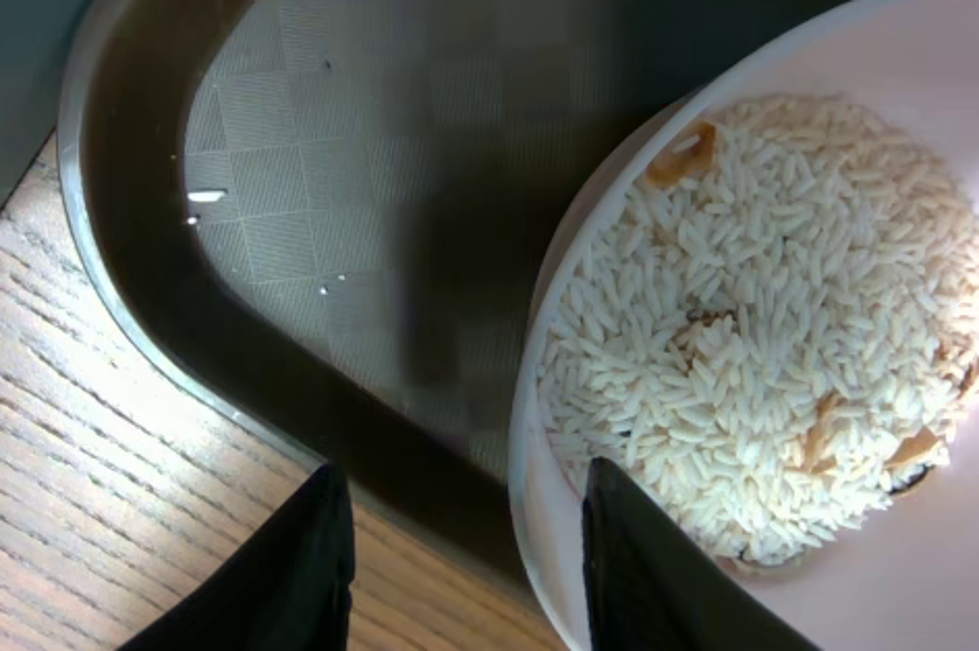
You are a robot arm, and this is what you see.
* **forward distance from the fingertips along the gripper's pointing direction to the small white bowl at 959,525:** 0.023 m
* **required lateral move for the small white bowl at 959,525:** right
